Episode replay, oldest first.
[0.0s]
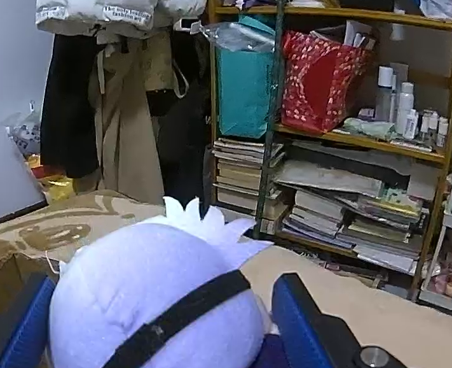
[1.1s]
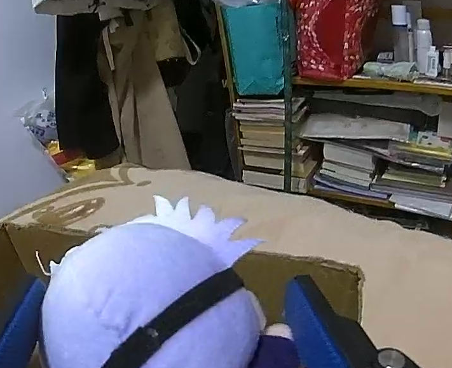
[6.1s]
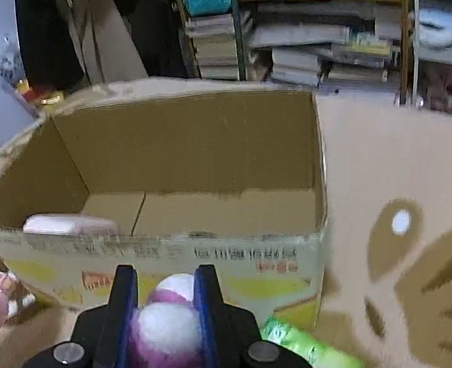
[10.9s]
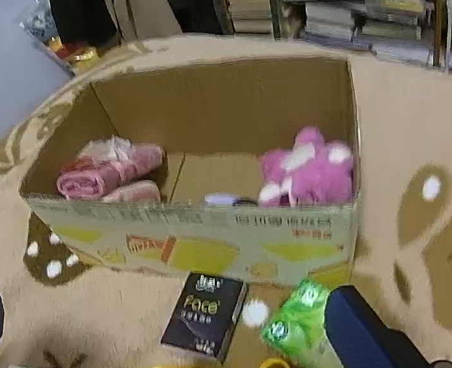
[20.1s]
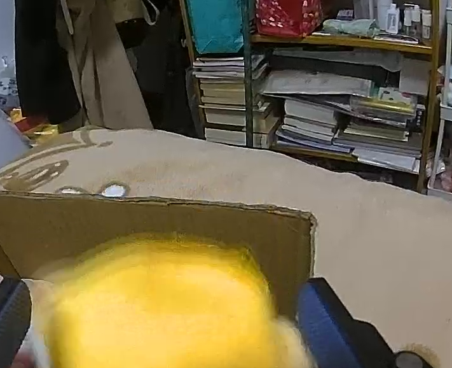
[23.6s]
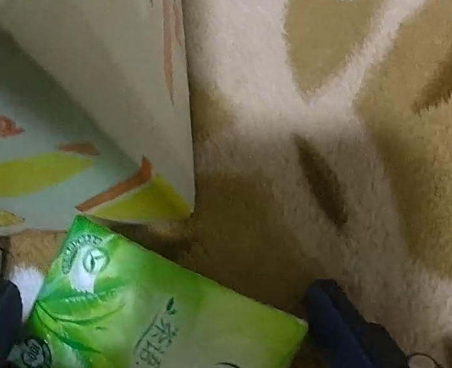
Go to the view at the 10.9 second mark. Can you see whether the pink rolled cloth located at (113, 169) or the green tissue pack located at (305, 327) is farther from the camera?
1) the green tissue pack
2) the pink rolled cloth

2) the pink rolled cloth

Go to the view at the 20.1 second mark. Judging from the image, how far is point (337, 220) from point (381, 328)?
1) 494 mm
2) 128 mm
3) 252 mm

2) 128 mm

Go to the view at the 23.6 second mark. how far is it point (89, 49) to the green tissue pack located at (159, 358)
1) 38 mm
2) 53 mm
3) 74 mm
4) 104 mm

3) 74 mm

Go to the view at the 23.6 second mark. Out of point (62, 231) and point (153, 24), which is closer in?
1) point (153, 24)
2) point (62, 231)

1) point (153, 24)

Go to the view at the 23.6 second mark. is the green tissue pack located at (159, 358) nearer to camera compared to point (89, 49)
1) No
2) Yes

1) No

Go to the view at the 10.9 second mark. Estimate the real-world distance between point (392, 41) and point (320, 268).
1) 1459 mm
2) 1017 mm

2) 1017 mm

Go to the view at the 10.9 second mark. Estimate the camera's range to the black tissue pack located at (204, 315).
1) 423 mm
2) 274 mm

2) 274 mm

